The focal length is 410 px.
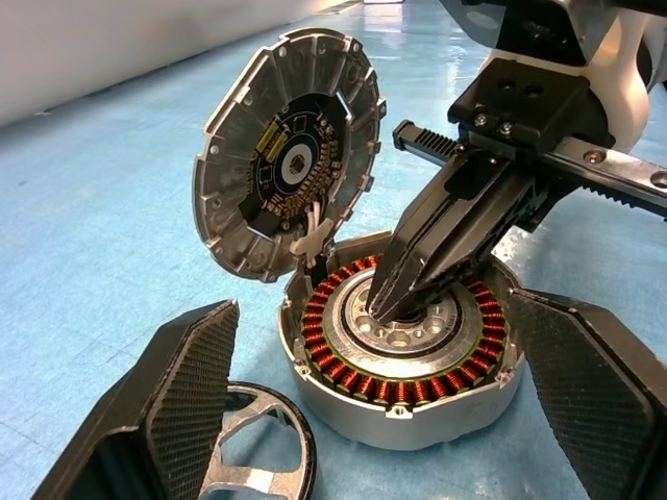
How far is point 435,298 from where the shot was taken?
15.0cm

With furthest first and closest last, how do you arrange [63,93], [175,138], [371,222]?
[63,93], [175,138], [371,222]

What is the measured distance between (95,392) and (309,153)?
0.130 meters

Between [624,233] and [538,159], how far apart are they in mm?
122

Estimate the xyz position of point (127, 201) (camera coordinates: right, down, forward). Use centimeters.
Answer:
(-15.0, -3.8, 29.4)

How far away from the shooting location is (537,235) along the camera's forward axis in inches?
8.63

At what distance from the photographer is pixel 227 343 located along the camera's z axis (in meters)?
0.098

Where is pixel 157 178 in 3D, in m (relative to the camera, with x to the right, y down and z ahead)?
(-0.139, -0.059, 0.319)

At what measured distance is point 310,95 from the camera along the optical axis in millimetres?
132

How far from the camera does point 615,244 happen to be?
211 millimetres

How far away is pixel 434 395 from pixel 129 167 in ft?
1.034

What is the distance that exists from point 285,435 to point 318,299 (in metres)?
0.051

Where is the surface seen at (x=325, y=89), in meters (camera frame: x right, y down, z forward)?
(-0.003, -0.055, 0.135)

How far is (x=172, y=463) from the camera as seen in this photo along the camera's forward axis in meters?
0.067

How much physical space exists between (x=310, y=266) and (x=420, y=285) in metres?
0.049

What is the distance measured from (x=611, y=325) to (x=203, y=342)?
7.8cm

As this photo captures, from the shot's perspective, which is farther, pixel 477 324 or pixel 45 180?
pixel 45 180

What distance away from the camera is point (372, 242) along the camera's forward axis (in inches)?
7.19

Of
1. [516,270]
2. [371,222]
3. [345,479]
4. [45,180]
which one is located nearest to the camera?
[345,479]

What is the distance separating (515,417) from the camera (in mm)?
145

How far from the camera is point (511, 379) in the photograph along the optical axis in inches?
4.90

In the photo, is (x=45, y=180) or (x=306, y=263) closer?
(x=306, y=263)

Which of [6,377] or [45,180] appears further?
[45,180]
